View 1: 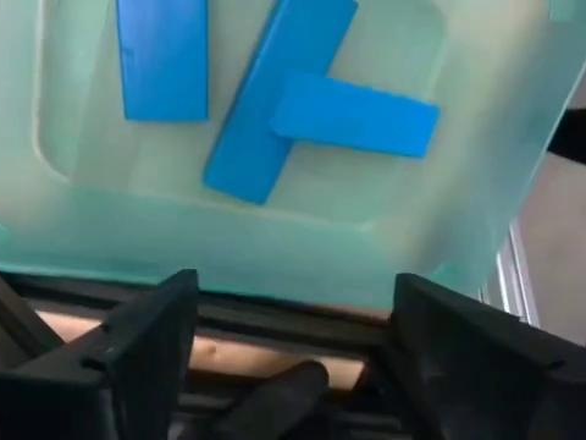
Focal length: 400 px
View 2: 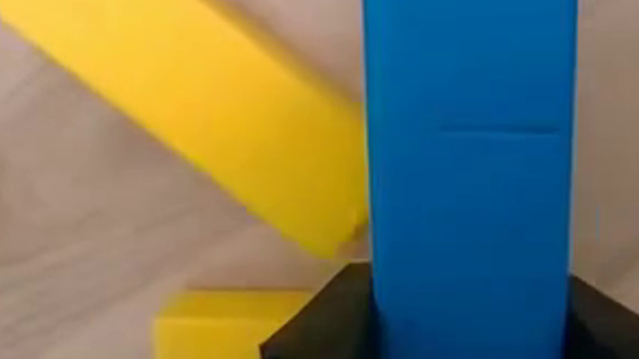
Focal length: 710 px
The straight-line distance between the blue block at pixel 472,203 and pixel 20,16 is 87 mm.
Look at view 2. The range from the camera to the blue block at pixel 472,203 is 85 mm.
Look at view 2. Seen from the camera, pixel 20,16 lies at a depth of 128 mm.
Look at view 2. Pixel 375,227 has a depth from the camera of 88 mm.
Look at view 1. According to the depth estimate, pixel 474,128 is 188 mm from the camera.
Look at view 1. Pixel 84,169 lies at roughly 167 mm from the camera.
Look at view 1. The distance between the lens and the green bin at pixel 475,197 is 172 mm.
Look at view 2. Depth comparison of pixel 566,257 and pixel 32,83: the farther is pixel 32,83.
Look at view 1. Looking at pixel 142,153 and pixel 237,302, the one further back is pixel 237,302.
